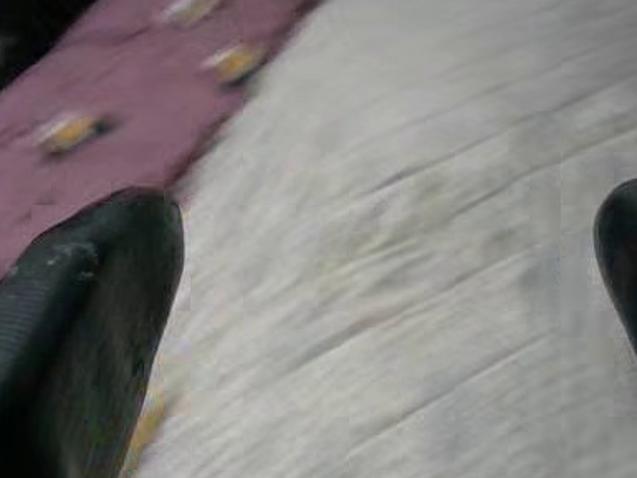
i need the depth for the surface at [513, 151]
I need it in centimetres. Roughly is fine.
78

How far is the surface at [353, 267] from where the picture was taken, in centimetres? Roughly is fine.
67

Find the distance between the surface at [353, 267] and the surface at [513, 151]. I need it in centimetres. Roughly is fine.
26

